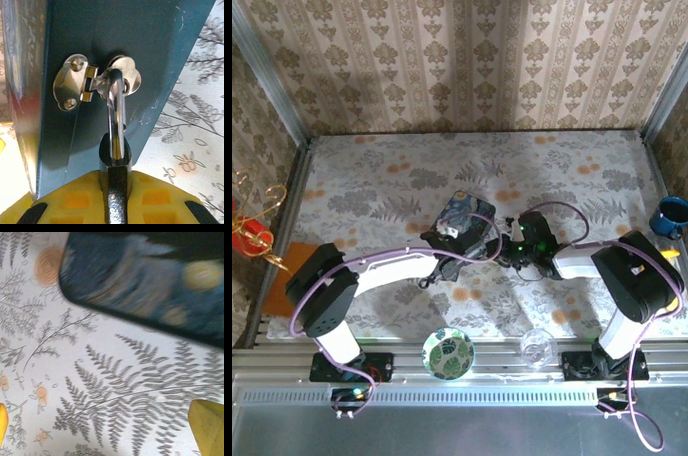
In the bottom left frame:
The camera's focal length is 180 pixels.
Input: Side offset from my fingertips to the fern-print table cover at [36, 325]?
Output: Left by 6.3 cm
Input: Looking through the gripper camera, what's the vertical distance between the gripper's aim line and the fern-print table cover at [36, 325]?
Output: Up by 0.6 cm
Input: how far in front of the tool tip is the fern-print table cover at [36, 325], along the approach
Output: Roughly 11.1 cm
